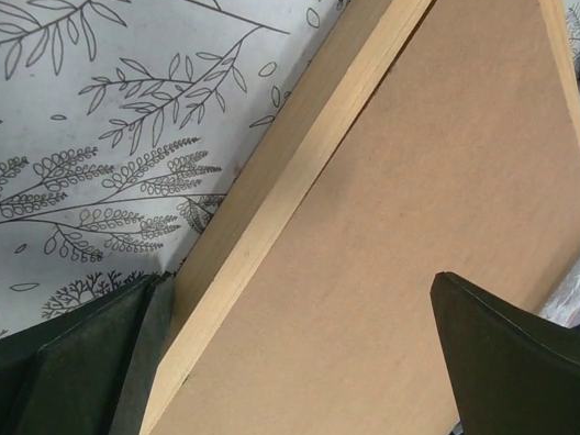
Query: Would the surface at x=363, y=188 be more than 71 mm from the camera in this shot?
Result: yes
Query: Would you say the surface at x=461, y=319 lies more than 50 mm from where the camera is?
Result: yes
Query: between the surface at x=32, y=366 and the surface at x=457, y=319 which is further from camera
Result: the surface at x=457, y=319
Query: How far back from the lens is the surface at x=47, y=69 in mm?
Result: 102 mm
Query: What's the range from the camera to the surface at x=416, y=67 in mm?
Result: 162 mm
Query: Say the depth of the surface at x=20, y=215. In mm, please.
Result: 114 mm
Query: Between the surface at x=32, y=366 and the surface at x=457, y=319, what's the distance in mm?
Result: 98 mm
